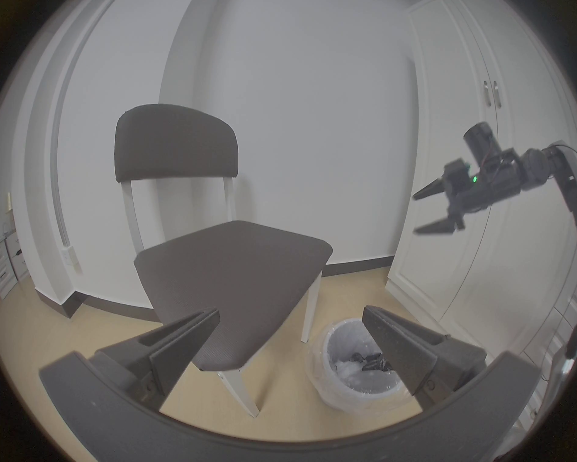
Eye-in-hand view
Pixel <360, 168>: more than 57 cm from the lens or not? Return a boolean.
True

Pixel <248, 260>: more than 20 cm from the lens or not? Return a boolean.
True

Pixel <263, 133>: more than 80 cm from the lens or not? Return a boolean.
False

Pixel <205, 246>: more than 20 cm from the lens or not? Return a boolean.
True

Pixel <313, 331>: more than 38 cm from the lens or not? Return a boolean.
True

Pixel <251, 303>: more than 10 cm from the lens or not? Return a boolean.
True

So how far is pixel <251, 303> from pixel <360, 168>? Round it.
85 cm

